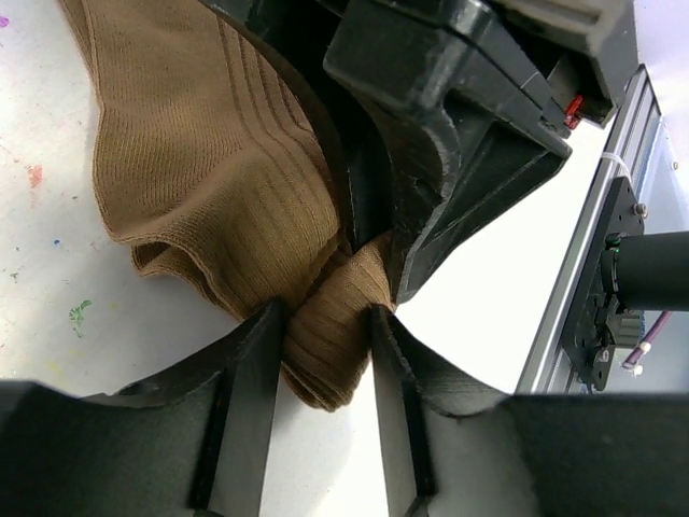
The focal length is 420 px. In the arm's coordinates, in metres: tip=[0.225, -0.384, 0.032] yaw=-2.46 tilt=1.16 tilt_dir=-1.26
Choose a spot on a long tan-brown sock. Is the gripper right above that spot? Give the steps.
Long tan-brown sock: pixel (211, 177)
Spot straight below the gripper: (326, 311)
Gap right in the picture ≈ -0.040 m
Gap up in the picture ≈ 0.043 m
Picture right, in the arm's axes = (cos(yaw), sin(yaw)) = (cos(-2.46), sin(-2.46)) = (-0.777, -0.630)
Picture up, in the arm's axes = (-sin(yaw), cos(yaw)) = (0.630, -0.777)
Move = gap right · picture right + gap up · picture up = -0.040 · (-0.777, -0.630) + 0.043 · (0.630, -0.777) = (0.058, -0.008) m
New position = tip + move = (0.225, -0.384) + (0.058, -0.008) = (0.283, -0.392) m
Distance to move = √(0.058² + (-0.008)²) = 0.059 m
Lined up (within 0.02 m)? 0.059 ≥ 0.02, so no
